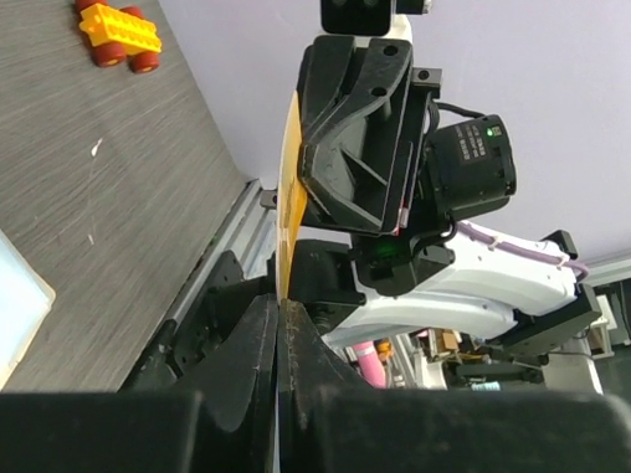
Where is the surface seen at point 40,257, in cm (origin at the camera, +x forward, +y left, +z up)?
(34.7, 18.4, -1.4)

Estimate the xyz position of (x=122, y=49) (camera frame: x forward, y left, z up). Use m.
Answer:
(0.487, 0.179, 0.173)

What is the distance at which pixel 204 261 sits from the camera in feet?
1.869

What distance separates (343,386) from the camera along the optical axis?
8.4 centimetres

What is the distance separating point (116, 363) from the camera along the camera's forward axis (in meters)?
0.390

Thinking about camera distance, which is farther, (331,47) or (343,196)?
(331,47)

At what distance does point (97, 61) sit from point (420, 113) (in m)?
0.330

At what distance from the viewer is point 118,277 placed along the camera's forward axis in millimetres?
422

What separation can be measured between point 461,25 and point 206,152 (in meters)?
0.347

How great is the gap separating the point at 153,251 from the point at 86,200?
0.285 feet

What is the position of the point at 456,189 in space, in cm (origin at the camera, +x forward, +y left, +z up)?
(35.3, -9.1, 3.0)

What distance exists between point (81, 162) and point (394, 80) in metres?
0.274

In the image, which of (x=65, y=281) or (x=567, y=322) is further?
(x=567, y=322)

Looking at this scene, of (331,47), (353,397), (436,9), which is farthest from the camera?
(436,9)

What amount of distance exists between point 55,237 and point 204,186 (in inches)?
10.59

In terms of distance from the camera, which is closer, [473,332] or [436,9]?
[473,332]

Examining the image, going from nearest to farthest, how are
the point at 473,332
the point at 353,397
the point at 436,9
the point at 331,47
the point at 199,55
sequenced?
the point at 353,397 → the point at 331,47 → the point at 473,332 → the point at 436,9 → the point at 199,55

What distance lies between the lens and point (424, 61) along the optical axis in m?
0.685

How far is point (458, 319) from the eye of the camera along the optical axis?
1.751 feet

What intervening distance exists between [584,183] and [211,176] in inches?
19.57

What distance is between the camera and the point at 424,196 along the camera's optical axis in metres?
0.373

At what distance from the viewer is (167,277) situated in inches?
19.38

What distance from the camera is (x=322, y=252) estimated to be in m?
0.492
